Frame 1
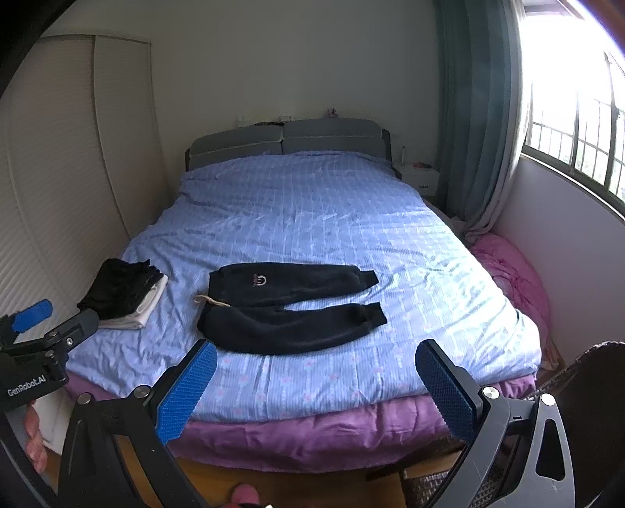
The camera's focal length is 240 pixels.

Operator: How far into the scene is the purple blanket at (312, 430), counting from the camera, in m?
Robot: 0.45
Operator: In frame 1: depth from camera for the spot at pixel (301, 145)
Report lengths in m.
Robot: 1.88
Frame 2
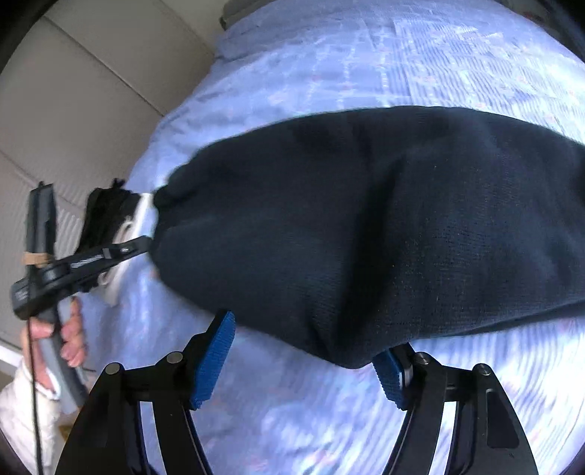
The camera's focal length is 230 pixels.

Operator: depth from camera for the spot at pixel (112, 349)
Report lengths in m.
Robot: 0.31
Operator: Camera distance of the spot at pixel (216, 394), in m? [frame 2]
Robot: 0.17
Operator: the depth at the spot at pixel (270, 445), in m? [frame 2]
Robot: 0.12
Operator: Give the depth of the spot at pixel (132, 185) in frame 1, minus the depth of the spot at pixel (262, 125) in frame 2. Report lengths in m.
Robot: 1.37
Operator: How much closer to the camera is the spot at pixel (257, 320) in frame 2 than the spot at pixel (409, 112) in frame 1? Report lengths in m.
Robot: 1.76
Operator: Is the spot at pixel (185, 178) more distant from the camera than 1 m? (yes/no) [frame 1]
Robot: Yes
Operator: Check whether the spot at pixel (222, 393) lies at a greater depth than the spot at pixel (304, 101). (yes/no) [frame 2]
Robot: No
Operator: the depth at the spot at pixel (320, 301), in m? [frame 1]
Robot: 0.69
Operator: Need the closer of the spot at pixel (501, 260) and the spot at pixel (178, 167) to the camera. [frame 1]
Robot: spot at pixel (501, 260)
